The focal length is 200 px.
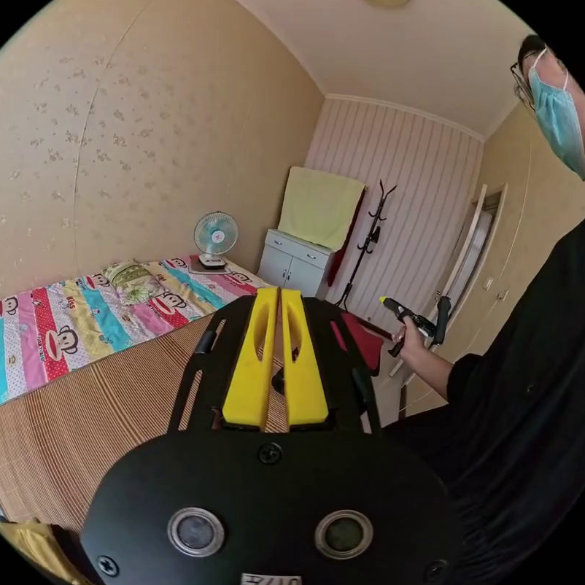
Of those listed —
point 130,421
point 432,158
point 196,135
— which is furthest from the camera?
point 432,158

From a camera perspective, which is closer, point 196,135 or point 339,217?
point 196,135

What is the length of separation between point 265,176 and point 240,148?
0.590 meters

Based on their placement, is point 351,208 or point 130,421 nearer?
point 130,421

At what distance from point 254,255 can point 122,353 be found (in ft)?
7.712

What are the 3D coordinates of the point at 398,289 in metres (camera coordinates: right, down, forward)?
(1.497, -0.049, 2.700)

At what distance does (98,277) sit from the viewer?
1077 millimetres

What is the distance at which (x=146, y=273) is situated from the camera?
128.6cm

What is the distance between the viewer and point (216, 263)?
186.3 centimetres

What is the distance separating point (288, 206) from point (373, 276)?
1.574m

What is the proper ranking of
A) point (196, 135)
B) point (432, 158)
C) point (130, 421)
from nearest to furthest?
point (130, 421) → point (196, 135) → point (432, 158)

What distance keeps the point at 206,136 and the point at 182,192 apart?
0.561 m

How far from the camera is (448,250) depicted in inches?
91.23

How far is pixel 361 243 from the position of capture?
9.053 ft

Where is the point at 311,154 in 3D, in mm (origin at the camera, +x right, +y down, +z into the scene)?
(321, -2190, 2851)

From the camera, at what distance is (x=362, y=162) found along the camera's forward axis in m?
2.537

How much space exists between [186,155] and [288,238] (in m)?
1.715

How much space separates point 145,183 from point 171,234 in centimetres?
53.7

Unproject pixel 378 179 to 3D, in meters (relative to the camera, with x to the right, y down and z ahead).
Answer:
(1.220, -1.560, 2.495)

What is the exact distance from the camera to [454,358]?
1394 mm

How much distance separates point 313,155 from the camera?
9.319 ft

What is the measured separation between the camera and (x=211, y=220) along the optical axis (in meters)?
1.611

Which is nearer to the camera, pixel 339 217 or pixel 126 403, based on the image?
pixel 126 403
